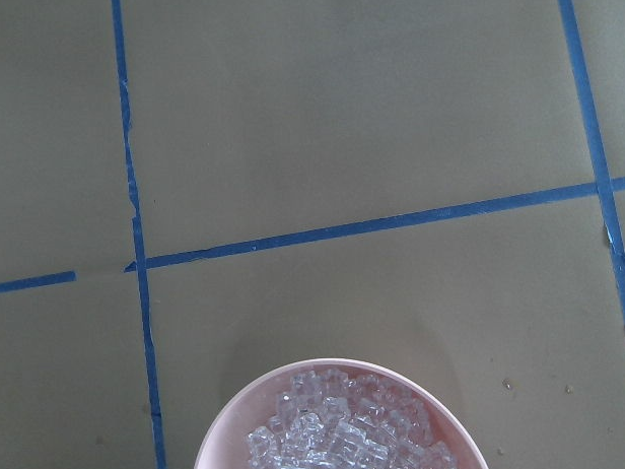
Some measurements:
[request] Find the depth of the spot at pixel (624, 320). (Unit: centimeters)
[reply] 35.7 cm.
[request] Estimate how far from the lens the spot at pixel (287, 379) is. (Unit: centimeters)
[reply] 35.3 cm.
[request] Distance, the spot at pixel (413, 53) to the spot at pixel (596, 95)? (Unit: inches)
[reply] 5.9 in.
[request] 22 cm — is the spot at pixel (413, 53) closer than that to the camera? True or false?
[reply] False.
